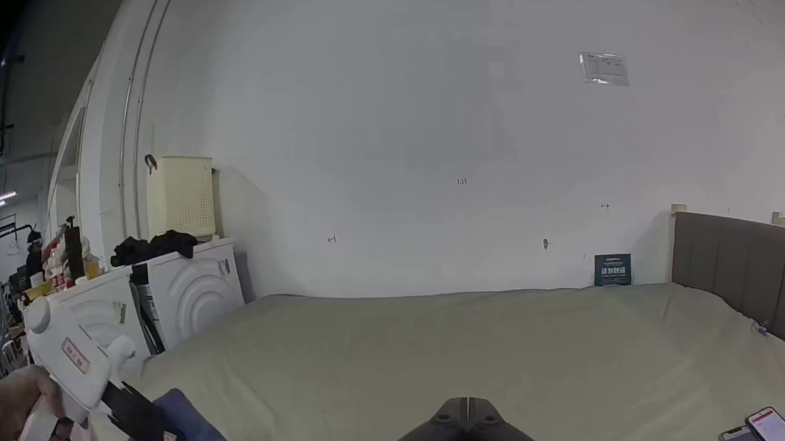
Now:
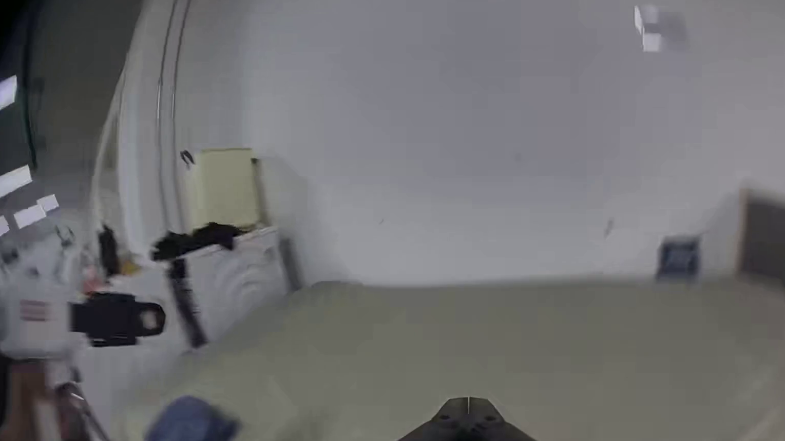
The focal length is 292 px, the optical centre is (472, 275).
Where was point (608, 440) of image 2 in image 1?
[542, 421]
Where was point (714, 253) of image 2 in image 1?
[644, 267]
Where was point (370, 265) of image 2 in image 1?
[322, 278]
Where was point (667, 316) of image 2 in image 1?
[602, 319]
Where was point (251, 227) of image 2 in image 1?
[208, 237]
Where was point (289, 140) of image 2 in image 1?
[249, 153]
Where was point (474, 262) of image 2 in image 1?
[421, 274]
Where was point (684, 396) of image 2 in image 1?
[614, 384]
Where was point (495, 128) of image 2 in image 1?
[443, 149]
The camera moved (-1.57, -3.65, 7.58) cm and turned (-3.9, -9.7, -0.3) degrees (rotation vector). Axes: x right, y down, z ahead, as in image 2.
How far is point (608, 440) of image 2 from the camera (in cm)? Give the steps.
Same point in image 1: (542, 421)
Lens distortion: too large to triangulate
Depth by eye ≈ 41.4 cm
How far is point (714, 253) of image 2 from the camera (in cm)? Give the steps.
Same point in image 1: (644, 267)
Lens distortion: too large to triangulate
Depth by eye ≈ 95.8 cm
